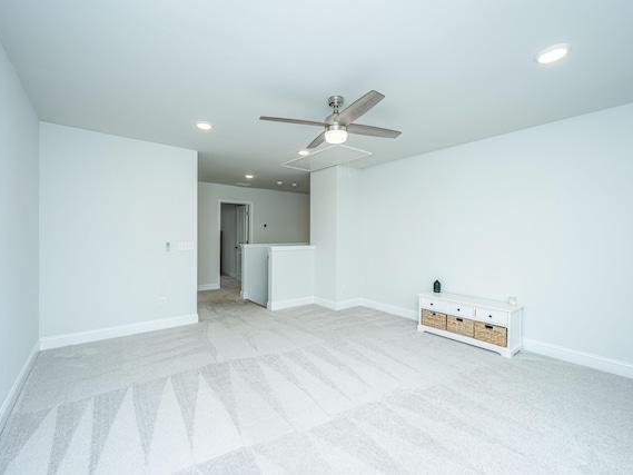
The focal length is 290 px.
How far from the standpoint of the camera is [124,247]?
3793mm

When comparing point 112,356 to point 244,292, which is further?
point 244,292

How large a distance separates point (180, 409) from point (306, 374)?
1.09 metres

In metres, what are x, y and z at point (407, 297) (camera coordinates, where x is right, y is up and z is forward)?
(1.46, -0.97, 4.71)

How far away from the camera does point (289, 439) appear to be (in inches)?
73.6

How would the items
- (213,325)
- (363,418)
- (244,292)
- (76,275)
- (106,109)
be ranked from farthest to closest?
(244,292)
(213,325)
(76,275)
(106,109)
(363,418)

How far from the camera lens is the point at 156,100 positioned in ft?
8.92

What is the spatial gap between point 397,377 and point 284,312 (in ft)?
8.70

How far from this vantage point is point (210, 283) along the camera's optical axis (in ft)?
23.6

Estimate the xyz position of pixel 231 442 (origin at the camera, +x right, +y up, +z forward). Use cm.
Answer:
(-54, -129, 184)

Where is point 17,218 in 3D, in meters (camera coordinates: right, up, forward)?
(-2.51, 0.16, 2.42)

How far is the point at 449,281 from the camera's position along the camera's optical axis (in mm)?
4203

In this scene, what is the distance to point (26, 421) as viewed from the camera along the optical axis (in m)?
2.04

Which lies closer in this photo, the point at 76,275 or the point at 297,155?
the point at 76,275

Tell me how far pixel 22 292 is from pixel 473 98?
14.5 feet

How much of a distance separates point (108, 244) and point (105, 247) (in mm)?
54

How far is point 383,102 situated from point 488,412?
2.69 meters

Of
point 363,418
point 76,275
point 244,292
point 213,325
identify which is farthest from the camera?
point 244,292

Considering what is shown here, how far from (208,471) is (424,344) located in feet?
8.95

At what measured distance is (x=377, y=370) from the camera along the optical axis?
9.31 ft

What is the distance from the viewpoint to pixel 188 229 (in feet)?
14.2

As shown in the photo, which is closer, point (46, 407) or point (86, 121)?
point (46, 407)

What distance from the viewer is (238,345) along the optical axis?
11.4 ft
